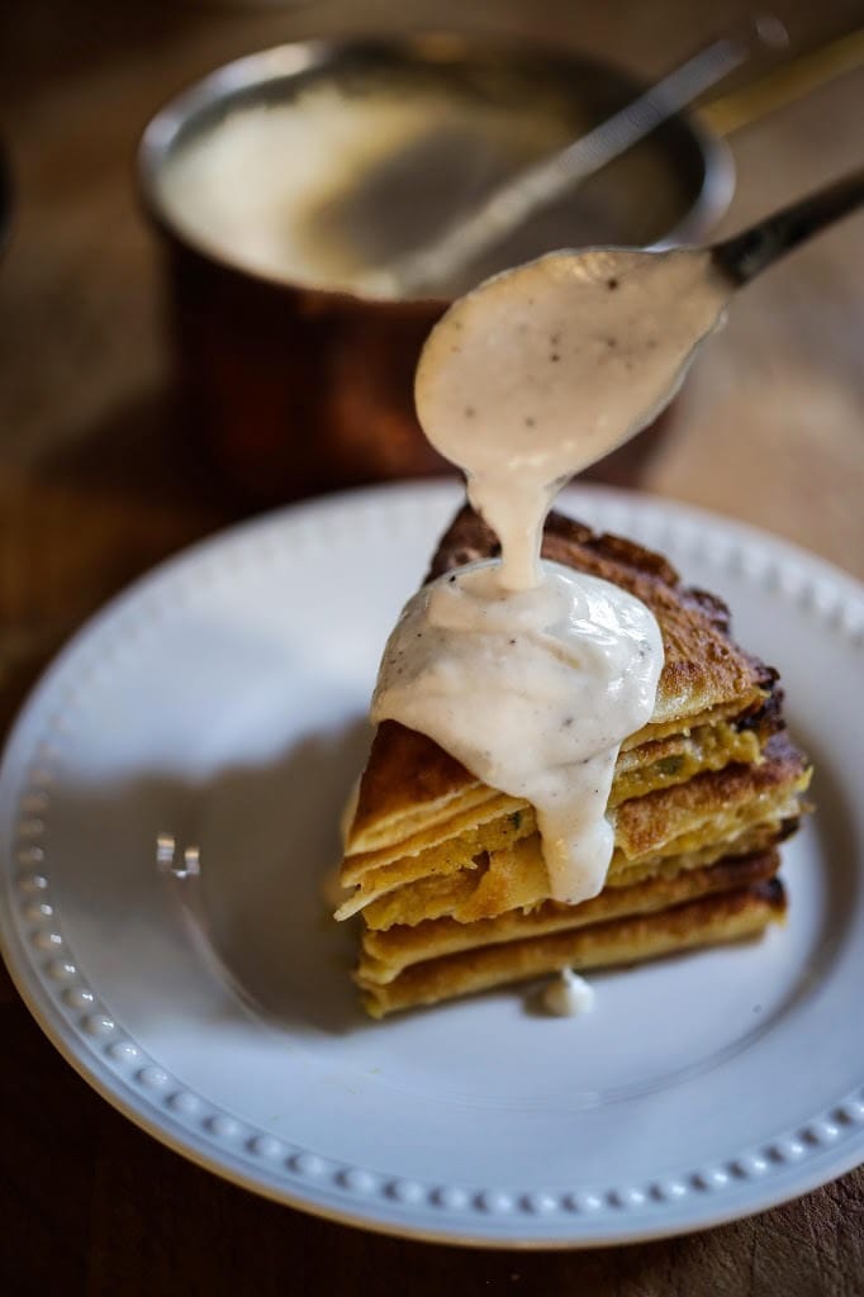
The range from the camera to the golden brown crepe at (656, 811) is 46.0 cm.
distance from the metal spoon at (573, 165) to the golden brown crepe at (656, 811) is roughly 22.6 cm
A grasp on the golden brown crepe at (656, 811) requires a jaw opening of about 10.0 cm.
